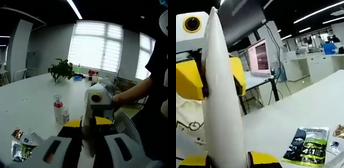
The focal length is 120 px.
> More than 1 m between the camera and the point at (188,112)? Answer in JSON.
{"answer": false}
> What distance is the dark green sachet at (307,146) from the camera at in meters? Answer in JSON.
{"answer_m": 0.289}
> By what amount is the point at (294,105) deeper than the point at (226,154) in meters? Answer in JSON.
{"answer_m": 0.513}
> Could you tell me how far apart the dark green sachet at (307,146) and the point at (188,112) really are in meters? Answer in JSON.
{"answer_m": 0.486}
> Say the depth of the point at (232,134). (Unit: meters) Answer in JSON.
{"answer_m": 0.067}
> quick check: the point at (177,21) or the point at (324,57) closer to cam? Answer in JSON.
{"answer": "point at (177,21)"}
